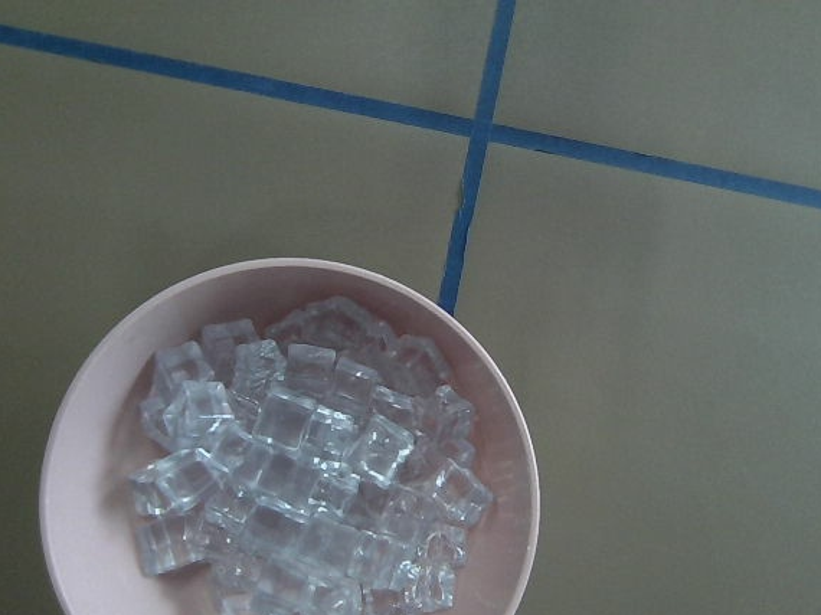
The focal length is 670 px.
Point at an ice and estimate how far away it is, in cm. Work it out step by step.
Position in the image: (222, 339)
Edges: (206, 359), (257, 335)
Size in pixels = sqrt((257 - 206)^2 + (359 - 335)^2) = 56 px
True size ≈ 2.6 cm
Distance = focal length * true size / size in pixels = 670 * 2.6 / 56 = 31.1 cm
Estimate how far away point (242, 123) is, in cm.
36.5
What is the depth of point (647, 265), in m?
0.371
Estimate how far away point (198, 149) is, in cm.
36.4
